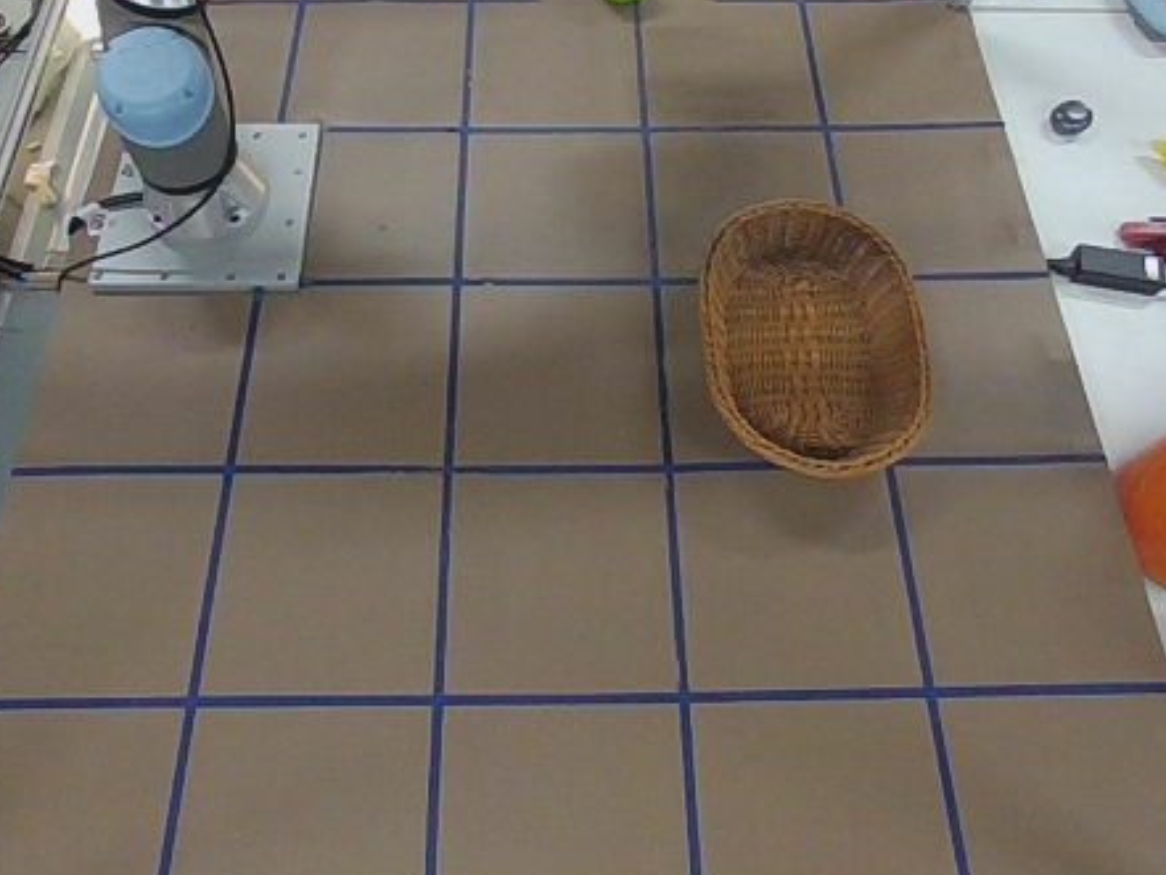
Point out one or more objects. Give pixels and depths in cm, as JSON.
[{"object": "red small tool", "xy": [1154, 236], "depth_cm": 127.9}, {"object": "wicker basket", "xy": [831, 379], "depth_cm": 109.6}, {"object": "black power adapter", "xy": [1130, 270], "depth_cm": 125.4}, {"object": "grey computer mouse", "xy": [1072, 114], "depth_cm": 139.2}]
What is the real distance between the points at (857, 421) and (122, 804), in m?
0.825
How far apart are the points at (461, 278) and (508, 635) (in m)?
0.428
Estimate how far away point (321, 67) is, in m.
1.351
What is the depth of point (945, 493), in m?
1.046
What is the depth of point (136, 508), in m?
1.042
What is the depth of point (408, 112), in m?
1.316
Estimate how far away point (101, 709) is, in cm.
94.1
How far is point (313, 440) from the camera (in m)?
1.083
